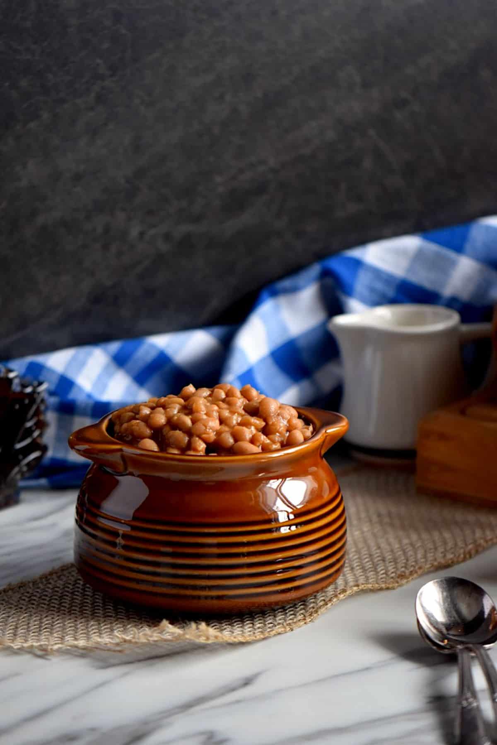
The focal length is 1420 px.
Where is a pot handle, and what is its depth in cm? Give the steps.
Location: (98, 445)
Endpoints: (76, 430), (125, 465)
Size in pixels = sqrt((125 - 76)^2 + (465 - 430)^2) = 60 px
Physical size: about 3.0 cm
Distance from the camera = focal length * physical size / size in pixels = 1420 * 3.0 / 60 = 71.0 cm
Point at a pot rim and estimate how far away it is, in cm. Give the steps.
Location: (110, 444)
Endpoints: (70, 446), (347, 428)
Size in pixels = sqrt((347 - 70)^2 + (446 - 428)^2) = 278 px
Physical size: about 13.6 cm
Distance from the camera = focal length * physical size / size in pixels = 1420 * 13.6 / 278 = 69.5 cm
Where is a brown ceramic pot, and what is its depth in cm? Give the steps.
Location: (210, 522)
Endpoints: (76, 525), (344, 520)
Size in pixels = sqrt((344 - 76)^2 + (525 - 520)^2) = 268 px
Physical size: about 12.9 cm
Distance from the camera = focal length * physical size / size in pixels = 1420 * 12.9 / 268 = 68.4 cm
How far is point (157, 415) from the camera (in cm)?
70.2
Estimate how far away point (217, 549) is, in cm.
67.2
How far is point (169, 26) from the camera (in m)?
0.907
